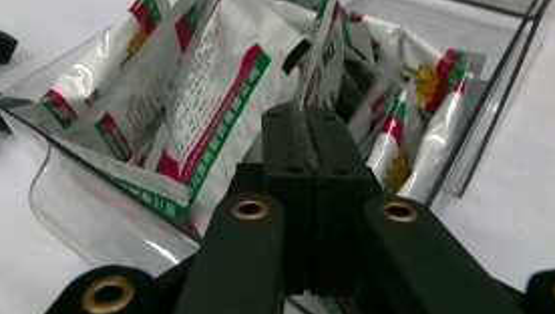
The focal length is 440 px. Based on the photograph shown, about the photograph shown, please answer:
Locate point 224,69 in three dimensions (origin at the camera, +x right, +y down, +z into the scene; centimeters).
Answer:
(-2.1, -3.4, 16.8)

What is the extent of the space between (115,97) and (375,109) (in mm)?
92

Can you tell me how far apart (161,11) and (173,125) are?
0.161ft

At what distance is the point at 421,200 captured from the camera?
117 millimetres

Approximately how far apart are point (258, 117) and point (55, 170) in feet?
0.221

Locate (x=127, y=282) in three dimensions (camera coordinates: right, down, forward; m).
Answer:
(-0.020, 0.017, 0.059)

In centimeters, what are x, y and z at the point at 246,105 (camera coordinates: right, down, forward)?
(-1.1, -1.9, 15.8)

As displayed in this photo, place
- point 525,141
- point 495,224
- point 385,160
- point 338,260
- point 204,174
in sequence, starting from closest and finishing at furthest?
point 338,260 → point 385,160 → point 204,174 → point 495,224 → point 525,141

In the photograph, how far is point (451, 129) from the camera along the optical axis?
0.413ft

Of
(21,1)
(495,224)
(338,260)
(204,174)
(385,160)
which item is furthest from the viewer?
(21,1)

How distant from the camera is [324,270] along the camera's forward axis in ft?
0.275

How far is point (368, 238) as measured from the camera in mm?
72

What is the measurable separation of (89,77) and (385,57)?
0.437 ft

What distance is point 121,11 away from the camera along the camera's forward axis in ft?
1.265

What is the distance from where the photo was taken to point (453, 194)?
240mm

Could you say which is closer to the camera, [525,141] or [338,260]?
[338,260]

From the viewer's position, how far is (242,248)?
6.4 cm

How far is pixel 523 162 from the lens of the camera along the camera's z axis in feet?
0.842

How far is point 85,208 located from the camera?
13.3cm

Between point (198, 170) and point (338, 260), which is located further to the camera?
point (198, 170)

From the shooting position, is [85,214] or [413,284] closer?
[413,284]

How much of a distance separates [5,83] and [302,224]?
32.2cm

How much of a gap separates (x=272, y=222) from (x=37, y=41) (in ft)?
1.195
